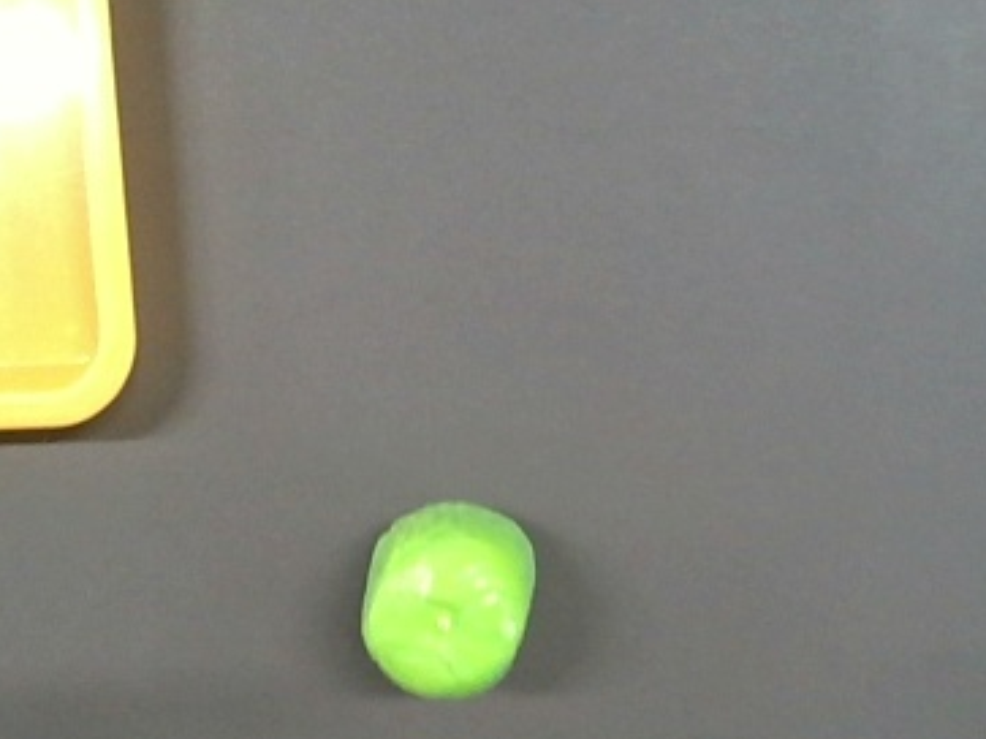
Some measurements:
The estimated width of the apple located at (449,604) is 63 millimetres.
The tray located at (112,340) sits 418 millimetres from the camera.
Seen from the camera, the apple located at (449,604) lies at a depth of 383 millimetres.
